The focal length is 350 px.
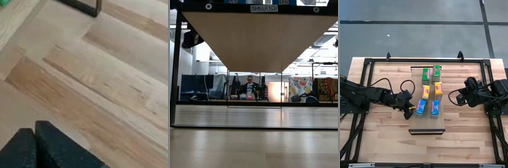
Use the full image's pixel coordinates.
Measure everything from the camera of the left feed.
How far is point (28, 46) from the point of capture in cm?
41.2

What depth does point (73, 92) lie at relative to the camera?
0.390 m

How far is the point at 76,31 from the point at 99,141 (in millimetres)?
132

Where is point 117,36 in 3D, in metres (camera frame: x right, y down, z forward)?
(0.035, -0.054, 0.417)

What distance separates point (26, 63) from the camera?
0.403 metres

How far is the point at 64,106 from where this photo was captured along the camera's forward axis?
15.10 inches

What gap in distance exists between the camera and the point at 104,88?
39.2 centimetres

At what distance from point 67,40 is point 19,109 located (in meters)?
0.099

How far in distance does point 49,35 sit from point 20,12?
0.164 m

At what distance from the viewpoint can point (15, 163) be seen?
0.074 metres

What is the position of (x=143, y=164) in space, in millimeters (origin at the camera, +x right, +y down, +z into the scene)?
(54, 77, 363)

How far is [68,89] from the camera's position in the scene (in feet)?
1.284

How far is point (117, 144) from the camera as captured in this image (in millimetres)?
370

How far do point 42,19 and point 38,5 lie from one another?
16.7 cm

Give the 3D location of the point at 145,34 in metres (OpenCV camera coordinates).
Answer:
(0.065, -0.056, 0.417)

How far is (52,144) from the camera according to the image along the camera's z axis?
87 millimetres
